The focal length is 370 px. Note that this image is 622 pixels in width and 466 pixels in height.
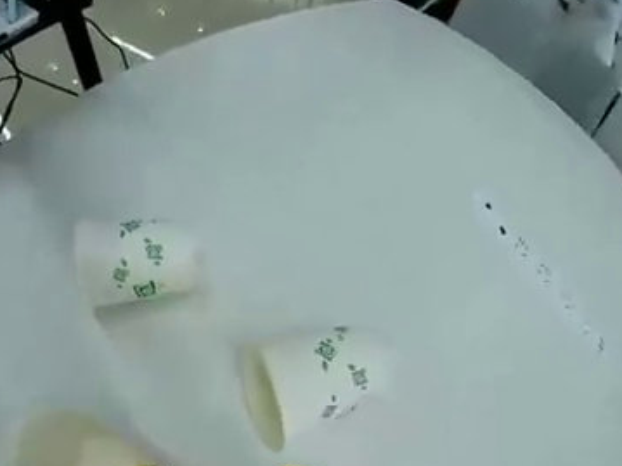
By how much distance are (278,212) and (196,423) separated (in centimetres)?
19.6

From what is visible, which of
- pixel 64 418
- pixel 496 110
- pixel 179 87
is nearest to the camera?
pixel 64 418

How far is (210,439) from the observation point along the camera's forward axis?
0.703 feet

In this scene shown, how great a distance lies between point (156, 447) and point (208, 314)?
4.30 inches

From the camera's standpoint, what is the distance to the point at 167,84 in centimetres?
43.4

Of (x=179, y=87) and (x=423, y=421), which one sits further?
(x=179, y=87)

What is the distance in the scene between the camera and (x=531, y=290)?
355mm

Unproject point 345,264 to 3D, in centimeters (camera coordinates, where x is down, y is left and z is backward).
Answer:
(2.6, -3.1, -31.8)

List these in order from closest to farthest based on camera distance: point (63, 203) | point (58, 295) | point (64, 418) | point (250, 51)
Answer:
point (64, 418)
point (58, 295)
point (63, 203)
point (250, 51)

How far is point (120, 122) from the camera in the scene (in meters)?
0.378

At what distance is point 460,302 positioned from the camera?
0.323m

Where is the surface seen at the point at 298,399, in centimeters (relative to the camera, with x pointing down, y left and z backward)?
(9.0, 0.4, -18.5)

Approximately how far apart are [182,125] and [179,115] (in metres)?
0.021

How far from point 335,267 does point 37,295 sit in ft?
0.856

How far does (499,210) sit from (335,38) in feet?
1.309

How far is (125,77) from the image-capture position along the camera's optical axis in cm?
43.7

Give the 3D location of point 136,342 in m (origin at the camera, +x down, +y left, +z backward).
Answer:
(0.081, 0.129, -0.240)

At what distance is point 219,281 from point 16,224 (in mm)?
221

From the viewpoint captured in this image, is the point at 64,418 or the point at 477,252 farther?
the point at 477,252

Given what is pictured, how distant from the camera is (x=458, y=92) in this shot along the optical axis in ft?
1.856

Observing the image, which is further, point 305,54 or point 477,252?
point 305,54

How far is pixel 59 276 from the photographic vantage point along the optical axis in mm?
255

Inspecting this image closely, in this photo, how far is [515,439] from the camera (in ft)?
0.849
